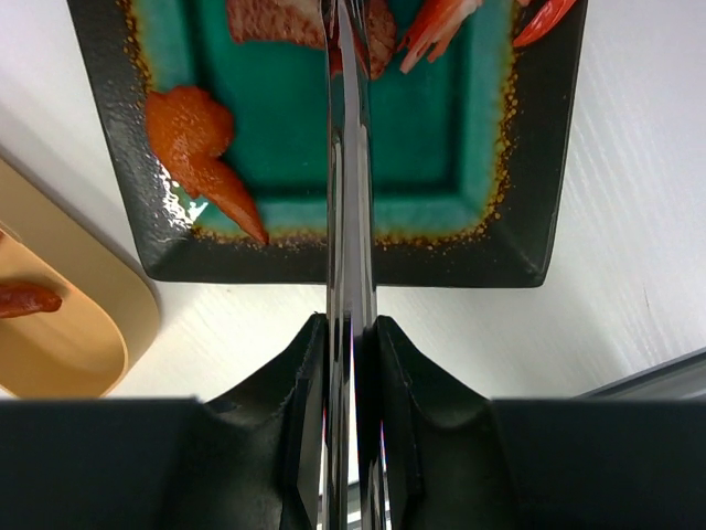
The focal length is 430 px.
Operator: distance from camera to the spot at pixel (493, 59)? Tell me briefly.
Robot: The spot at pixel (493, 59) is at a depth of 17.7 cm.
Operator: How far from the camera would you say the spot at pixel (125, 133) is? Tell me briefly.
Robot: Along the camera's viewing axis, the spot at pixel (125, 133) is 20.1 cm out.
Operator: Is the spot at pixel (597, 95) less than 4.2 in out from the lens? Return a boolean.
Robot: false
